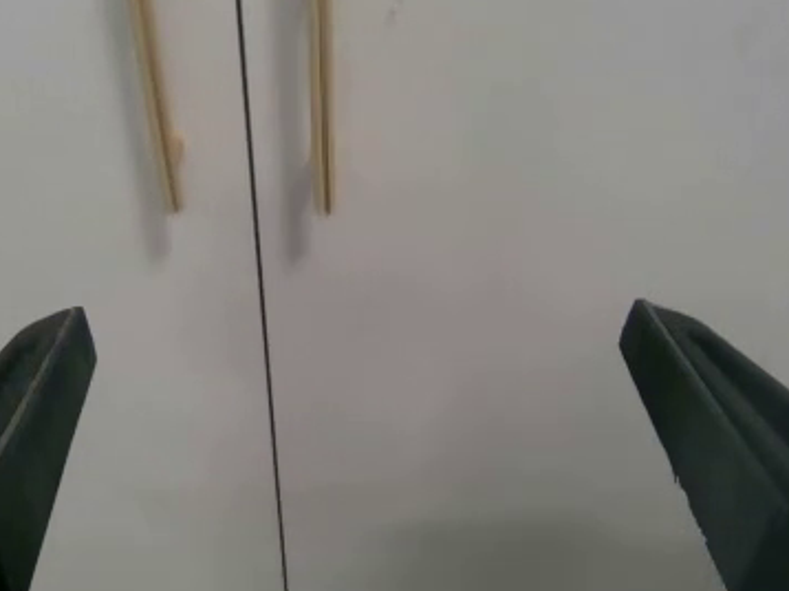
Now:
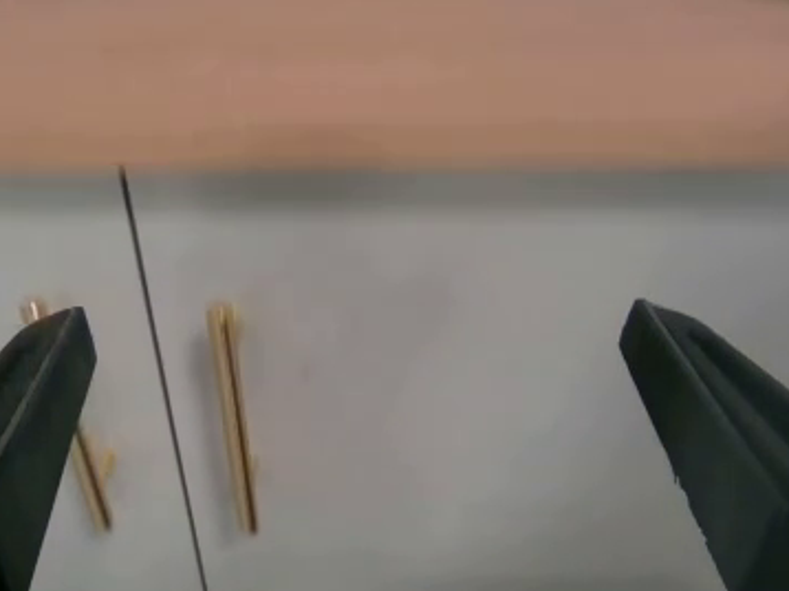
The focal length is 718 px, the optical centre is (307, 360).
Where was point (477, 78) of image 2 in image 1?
out of view
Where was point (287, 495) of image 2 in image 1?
[364, 183]
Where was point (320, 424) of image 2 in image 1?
[407, 75]
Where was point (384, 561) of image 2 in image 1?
[454, 284]
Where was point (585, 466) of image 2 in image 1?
[669, 139]
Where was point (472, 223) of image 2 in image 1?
out of view
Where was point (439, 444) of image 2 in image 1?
[525, 105]
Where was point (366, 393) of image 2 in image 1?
[458, 29]
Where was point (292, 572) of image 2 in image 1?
[358, 302]
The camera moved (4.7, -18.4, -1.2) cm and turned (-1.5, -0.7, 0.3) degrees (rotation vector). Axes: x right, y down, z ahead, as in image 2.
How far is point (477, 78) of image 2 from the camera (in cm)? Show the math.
Same point in image 1: out of view, so can't triangulate
Estimated depth ≈ 30.2 cm
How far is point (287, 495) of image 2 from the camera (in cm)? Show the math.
Same point in image 1: (364, 183)
Lens distortion: small
Corrected for the turn = (364, 183) rotated by (1.5, 0.7, -0.3) degrees = (372, 162)
Shift in y = 162 - 495 = -333 px
Pixels from centre = 162 - 360 = -198 px
Depth = (focal length * move down - pixels from centre * move ahead) / shift = (718 * (-18.4) - (-198) * (-1.2)) / (-333) = (-13211.2 - 237.6) / (-333) = -13448.8 / (-333) = 40.4 cm
